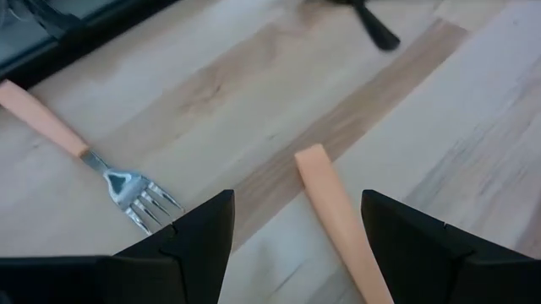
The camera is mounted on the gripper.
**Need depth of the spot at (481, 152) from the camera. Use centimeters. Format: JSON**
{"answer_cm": 16.3}

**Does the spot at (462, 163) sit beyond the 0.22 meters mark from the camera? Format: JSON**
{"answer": false}

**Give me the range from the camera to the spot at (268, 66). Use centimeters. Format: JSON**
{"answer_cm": 21.5}

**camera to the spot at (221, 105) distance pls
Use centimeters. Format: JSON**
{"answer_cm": 20.1}

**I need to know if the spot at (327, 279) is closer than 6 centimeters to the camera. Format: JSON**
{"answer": false}

